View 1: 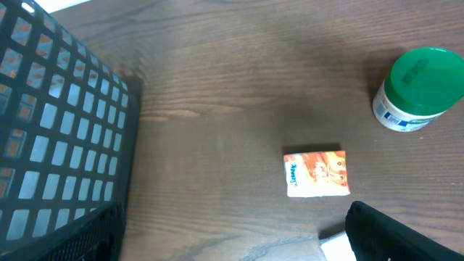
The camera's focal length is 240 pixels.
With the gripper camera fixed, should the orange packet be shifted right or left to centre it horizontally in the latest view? Left
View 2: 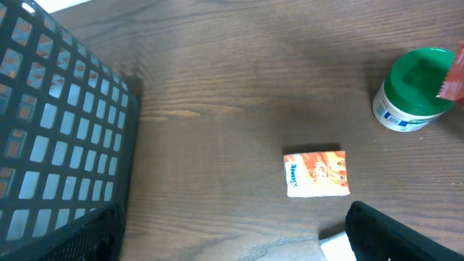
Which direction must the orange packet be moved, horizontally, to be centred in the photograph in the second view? Left
